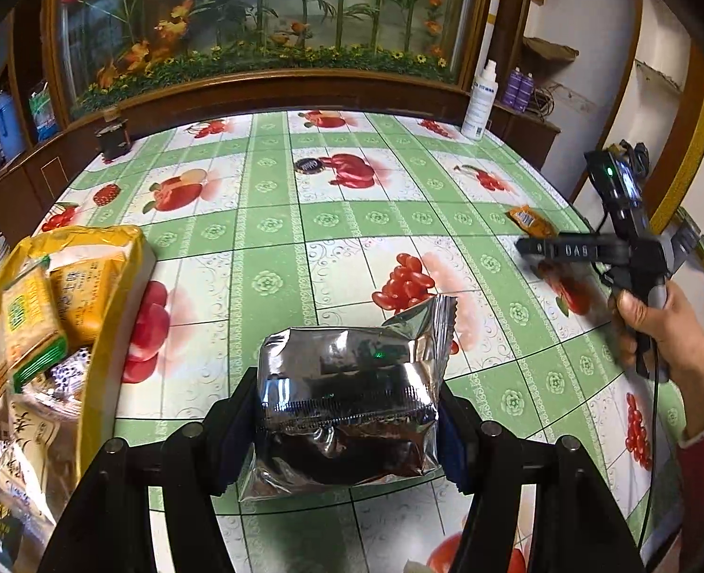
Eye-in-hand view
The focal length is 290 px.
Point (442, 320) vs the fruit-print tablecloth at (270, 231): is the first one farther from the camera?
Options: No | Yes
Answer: No
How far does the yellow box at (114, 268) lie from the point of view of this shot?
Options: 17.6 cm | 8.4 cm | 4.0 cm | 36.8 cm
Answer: 17.6 cm
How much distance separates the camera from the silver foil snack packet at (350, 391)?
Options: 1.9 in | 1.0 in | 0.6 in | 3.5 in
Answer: 3.5 in
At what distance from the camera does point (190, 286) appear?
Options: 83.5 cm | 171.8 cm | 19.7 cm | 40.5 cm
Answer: 19.7 cm
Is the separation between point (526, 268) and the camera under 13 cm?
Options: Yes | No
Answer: No
